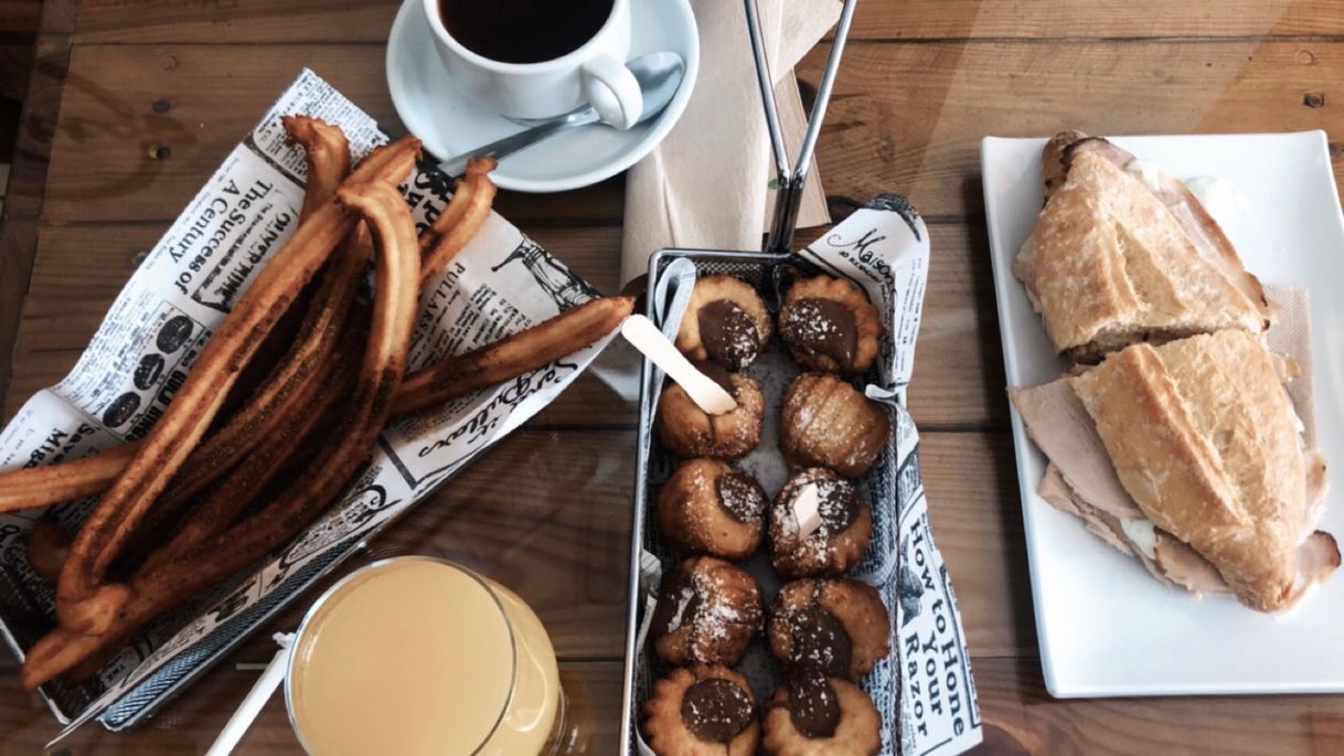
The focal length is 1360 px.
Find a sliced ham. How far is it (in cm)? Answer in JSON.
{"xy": [1113, 503], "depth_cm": 57.1}
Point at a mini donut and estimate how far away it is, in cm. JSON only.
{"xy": [830, 627], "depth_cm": 54.2}
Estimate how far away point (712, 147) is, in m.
0.640
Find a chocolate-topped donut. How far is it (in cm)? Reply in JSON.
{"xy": [820, 717], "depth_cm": 52.7}
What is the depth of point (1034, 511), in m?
0.574
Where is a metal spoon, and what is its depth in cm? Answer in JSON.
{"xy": [651, 86], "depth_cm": 62.4}
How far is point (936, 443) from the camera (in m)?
0.607
